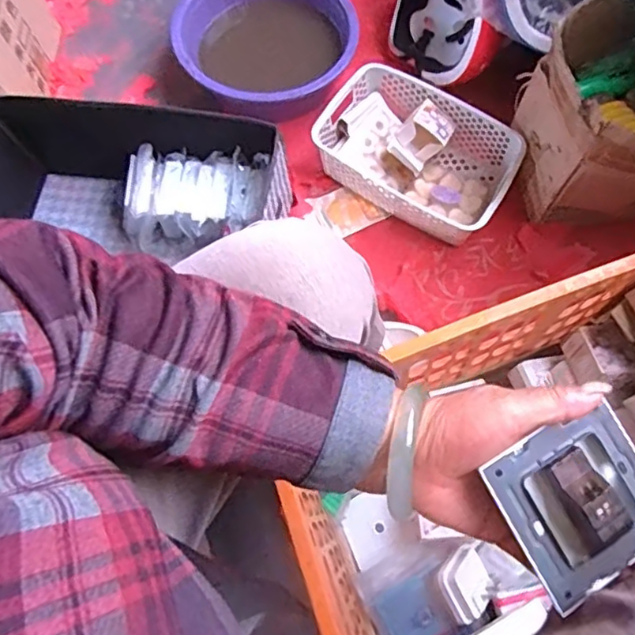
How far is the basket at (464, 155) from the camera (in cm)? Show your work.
Edge pixels: (327, 104), (501, 203)
Actual size ≈ 31.7 cm
Size in the image = sqrt((501 - 327)^2 + (203 - 104)^2) = 200 px
Focal length ≈ 590 px
Distance from the camera = focal length * actual size / size in the image = 590 * 31.7 / 200 = 93.5 cm
